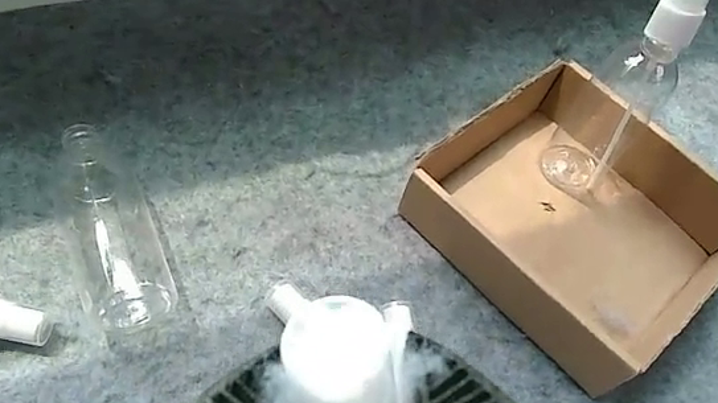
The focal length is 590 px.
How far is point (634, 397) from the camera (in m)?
0.323
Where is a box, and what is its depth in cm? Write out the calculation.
Position in the image: (500, 291)
Endpoints: (478, 116), (691, 318)
Size in pixels = √((691 − 478)² + (318 − 116)²) = 294 px
True size ≈ 15.9 cm
Distance from the camera = focal length × true size / size in pixels = 590 × 15.9 / 294 = 31.9 cm
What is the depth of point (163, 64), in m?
0.379
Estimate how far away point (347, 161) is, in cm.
36.7
